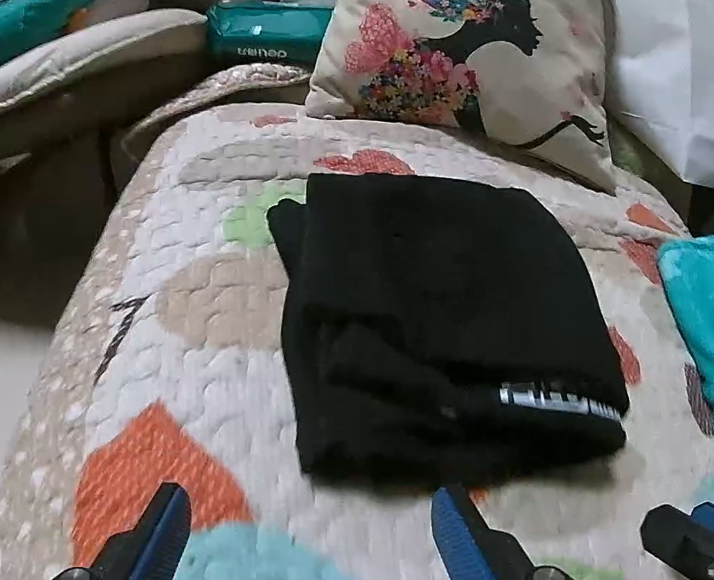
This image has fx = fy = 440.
the black pants at (436, 327) distance to camera: 20.7 cm.
lens-to-surface at (569, 104) distance: 44.5 cm.
farthest of the surface at (692, 377) and the floral cushion at (465, 32): The floral cushion at (465, 32).
the quilted bed cover at (242, 334) z distance from camera: 23.4 cm.
estimated depth of the surface at (500, 261): 24.3 cm.
measured depth of the surface at (614, 176): 48.6 cm.
nearer of the surface at (399, 471) and the surface at (233, 264): The surface at (399, 471).
the surface at (683, 364) z distance from camera: 31.1 cm.
